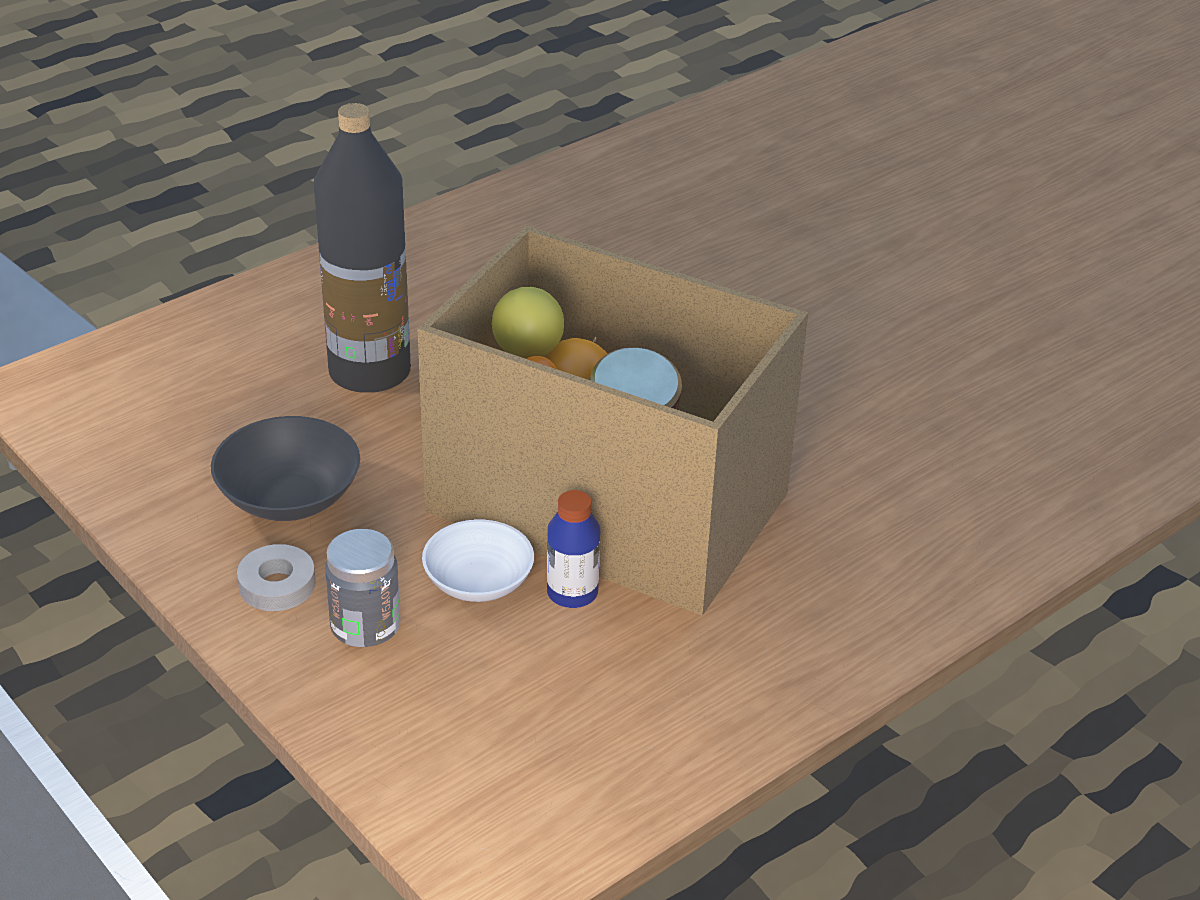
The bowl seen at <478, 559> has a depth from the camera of 1.81 m.
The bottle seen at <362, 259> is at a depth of 1.91 m.
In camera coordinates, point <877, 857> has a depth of 2.74 m.
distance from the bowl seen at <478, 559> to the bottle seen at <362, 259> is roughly 0.33 m
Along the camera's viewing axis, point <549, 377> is 1.69 m out.
